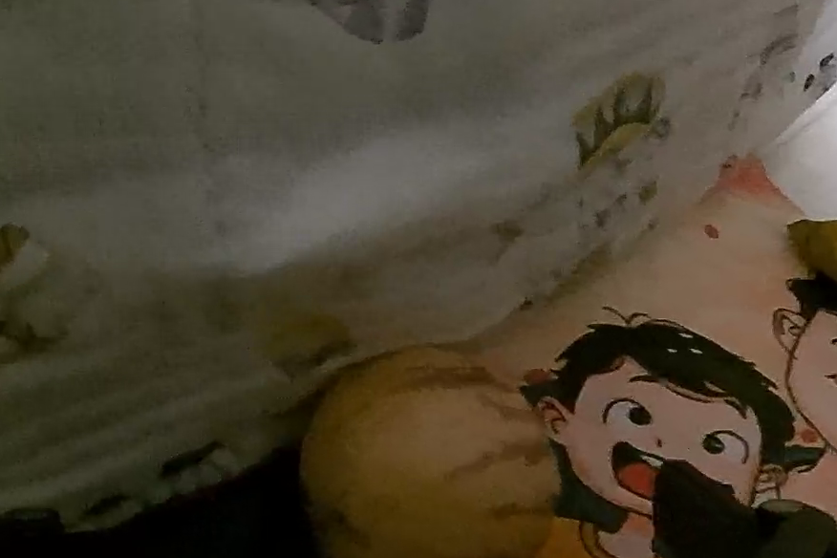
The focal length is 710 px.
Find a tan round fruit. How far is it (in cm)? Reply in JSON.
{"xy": [429, 472], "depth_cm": 12.2}
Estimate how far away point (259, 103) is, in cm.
8.4
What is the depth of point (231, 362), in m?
0.105
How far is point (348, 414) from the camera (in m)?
0.125
